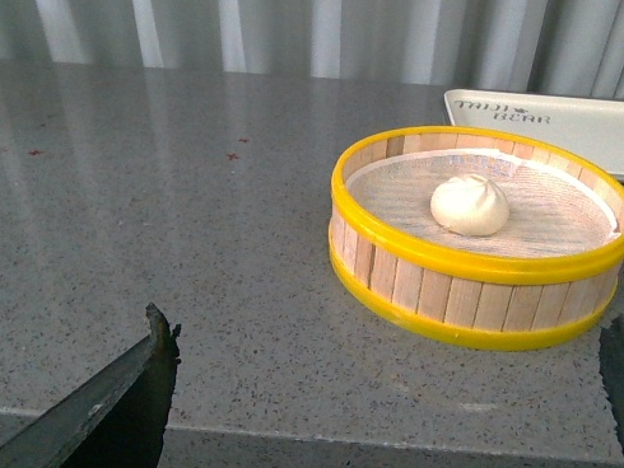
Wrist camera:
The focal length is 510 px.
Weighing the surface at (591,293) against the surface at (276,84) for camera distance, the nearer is the surface at (591,293).
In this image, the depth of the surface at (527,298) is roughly 11.3 inches.
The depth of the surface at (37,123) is 25.0 inches.
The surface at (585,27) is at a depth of 28.7 inches.
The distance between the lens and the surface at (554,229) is 15.0 inches.
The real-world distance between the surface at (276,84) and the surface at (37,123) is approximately 13.6 inches.
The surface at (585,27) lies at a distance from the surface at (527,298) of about 24.6 inches.
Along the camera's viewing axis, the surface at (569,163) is 16.3 inches out.
